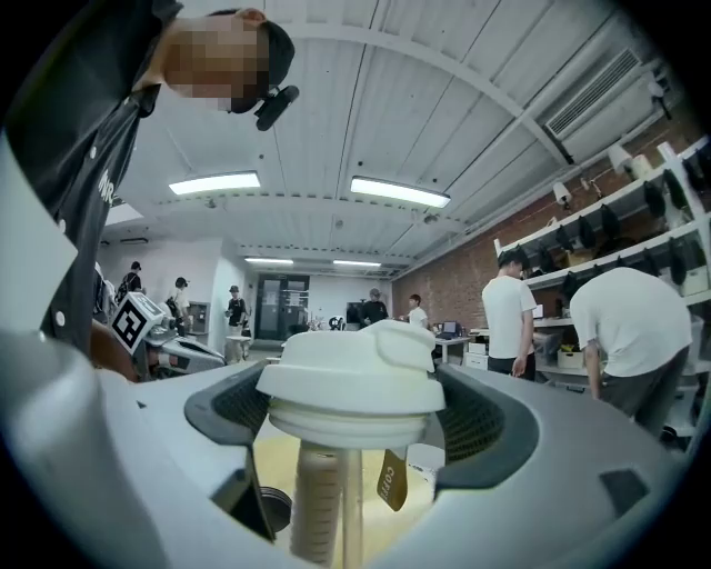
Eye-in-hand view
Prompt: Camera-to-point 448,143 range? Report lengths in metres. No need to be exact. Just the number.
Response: 1.4

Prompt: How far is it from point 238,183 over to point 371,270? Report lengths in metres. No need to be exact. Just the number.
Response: 4.4

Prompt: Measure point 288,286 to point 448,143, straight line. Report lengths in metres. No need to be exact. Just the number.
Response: 5.5

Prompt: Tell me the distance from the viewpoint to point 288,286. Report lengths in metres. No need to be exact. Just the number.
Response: 5.5

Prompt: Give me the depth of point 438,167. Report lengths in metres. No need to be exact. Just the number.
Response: 1.7

